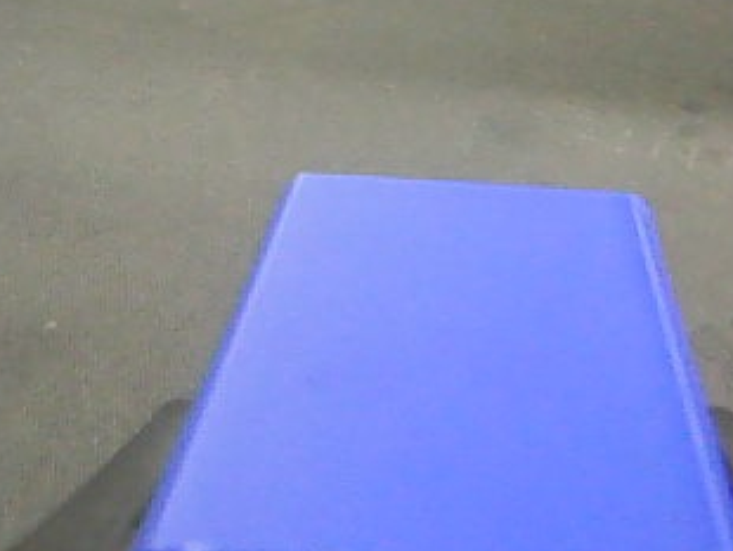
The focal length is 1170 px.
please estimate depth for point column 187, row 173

Around 580 millimeters.

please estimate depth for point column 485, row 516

Around 89 millimeters.

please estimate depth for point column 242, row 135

Around 611 millimeters.

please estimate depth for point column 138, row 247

Around 532 millimeters.

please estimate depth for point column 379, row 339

Around 110 millimeters.

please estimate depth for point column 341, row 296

Around 117 millimeters.

